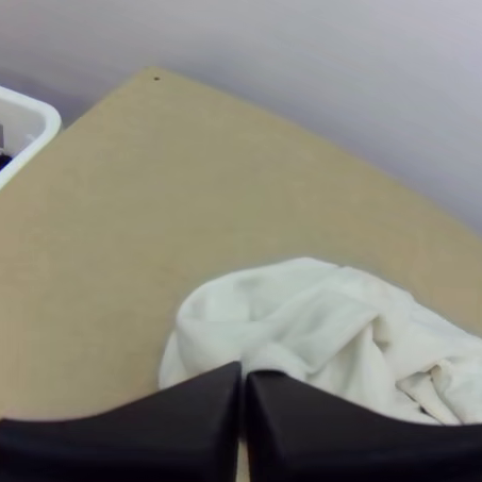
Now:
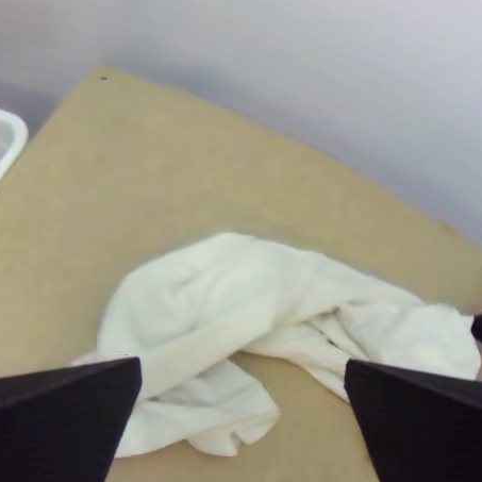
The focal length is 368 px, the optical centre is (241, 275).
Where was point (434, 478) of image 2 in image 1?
on the gripper
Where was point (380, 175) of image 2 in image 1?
[460, 214]
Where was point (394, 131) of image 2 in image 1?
[478, 162]
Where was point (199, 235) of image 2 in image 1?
[265, 262]
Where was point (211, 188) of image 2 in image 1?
[281, 207]
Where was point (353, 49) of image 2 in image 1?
[439, 63]
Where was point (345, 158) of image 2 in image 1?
[423, 193]
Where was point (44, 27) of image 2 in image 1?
[93, 23]
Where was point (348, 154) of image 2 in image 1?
[427, 189]
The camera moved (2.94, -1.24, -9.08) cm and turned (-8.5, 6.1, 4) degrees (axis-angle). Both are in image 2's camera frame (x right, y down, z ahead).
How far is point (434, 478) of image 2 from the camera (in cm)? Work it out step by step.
Match in image 1: it moves with the camera, so can't triangulate
Estimated depth ≈ 6.1 cm
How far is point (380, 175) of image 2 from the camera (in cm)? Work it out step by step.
Match in image 1: (460, 214)
Lens distortion: too large to triangulate
Estimated depth ≈ 57.2 cm
